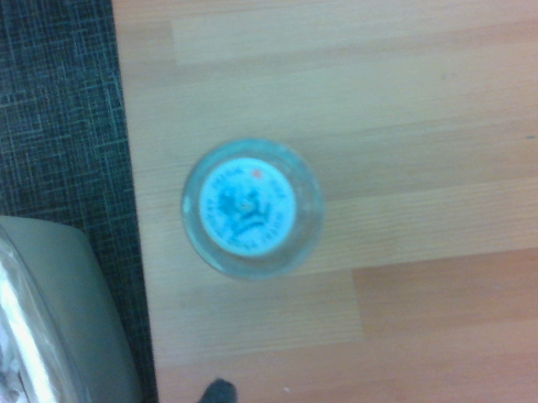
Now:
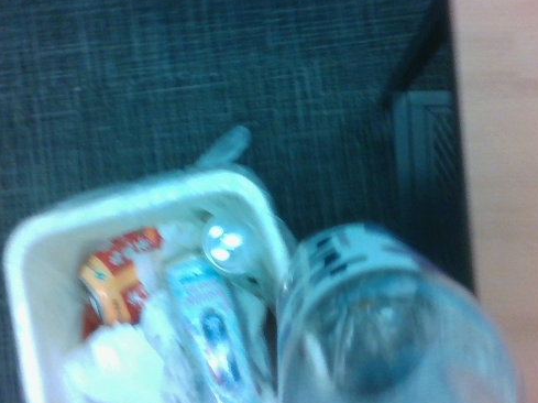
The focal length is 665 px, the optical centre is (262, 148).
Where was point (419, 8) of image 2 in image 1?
hidden
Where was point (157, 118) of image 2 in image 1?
out of view
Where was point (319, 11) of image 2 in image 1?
hidden
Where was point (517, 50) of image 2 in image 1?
[173, 38]
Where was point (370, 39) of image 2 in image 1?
hidden
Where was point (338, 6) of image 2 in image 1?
hidden
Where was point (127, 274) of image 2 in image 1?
out of view
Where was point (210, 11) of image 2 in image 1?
[14, 28]
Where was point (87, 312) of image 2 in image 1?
out of view
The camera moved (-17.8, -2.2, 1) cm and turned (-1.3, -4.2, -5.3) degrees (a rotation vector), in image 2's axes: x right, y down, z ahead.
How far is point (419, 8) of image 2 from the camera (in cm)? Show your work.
Match in image 1: hidden, so can't triangulate
Estimated depth: about 90.2 cm
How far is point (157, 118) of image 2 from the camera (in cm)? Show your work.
Match in image 1: out of view, so can't triangulate
Estimated depth: about 89.7 cm
